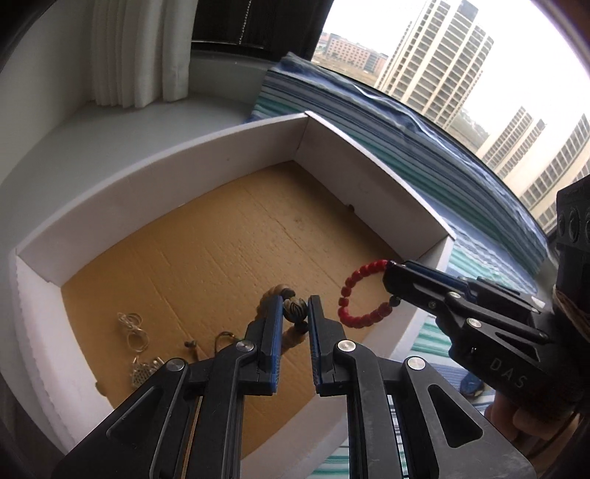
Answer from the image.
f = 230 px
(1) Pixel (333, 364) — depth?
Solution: It's about 69 mm away.
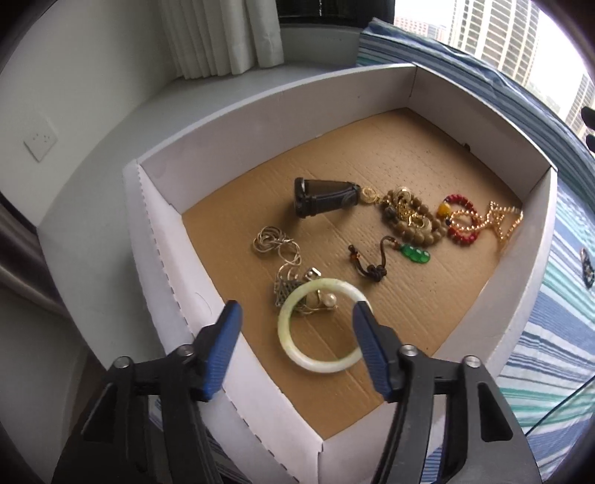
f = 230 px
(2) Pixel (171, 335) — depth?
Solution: It's about 99 mm away.
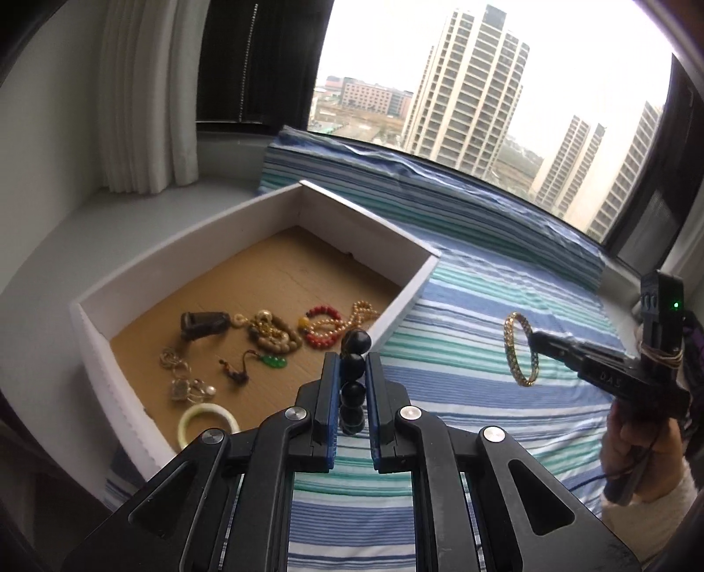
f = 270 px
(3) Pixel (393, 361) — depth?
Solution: It's about 389 mm away.
